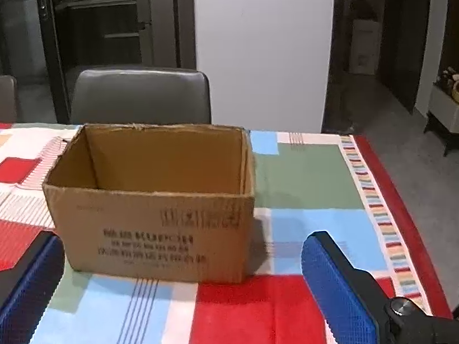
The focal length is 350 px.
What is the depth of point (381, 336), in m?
0.066
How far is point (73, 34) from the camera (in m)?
3.479
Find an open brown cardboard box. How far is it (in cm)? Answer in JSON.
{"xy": [153, 199], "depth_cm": 34.0}
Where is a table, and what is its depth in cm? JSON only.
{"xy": [290, 339], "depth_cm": 32.7}
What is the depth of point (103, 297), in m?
0.392
